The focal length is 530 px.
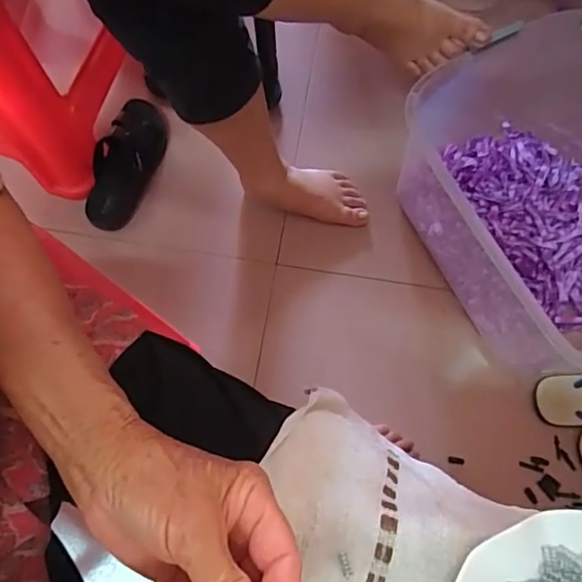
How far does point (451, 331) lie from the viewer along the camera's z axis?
87.3 centimetres

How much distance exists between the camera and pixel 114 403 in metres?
0.29

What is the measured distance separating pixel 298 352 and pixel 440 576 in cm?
60.1

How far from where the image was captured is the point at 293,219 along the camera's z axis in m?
0.91

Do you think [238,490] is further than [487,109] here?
No

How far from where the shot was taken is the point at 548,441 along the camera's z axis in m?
0.81

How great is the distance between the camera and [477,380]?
0.86m

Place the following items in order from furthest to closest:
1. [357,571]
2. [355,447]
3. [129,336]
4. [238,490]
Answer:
[129,336], [355,447], [357,571], [238,490]

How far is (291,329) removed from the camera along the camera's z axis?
917 millimetres

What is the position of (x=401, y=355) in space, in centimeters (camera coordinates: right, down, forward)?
(18.7, 10.9, 89.3)

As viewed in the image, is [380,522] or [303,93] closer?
[380,522]

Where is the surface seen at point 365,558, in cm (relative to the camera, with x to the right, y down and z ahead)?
(4.7, 16.6, 32.9)

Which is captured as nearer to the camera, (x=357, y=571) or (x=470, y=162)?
(x=357, y=571)

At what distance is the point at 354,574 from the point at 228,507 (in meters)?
0.11

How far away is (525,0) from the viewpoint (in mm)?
1036

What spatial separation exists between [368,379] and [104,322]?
1.824 feet

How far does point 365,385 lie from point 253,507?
0.65m

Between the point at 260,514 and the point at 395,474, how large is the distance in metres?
0.16

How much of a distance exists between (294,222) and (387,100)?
0.837 ft

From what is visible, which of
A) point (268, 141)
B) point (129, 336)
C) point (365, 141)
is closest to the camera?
point (129, 336)

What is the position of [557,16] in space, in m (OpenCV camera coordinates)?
(0.373, -0.385, 0.742)

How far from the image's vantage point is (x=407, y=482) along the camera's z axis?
1.273 feet

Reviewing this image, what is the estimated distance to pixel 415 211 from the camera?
0.90m
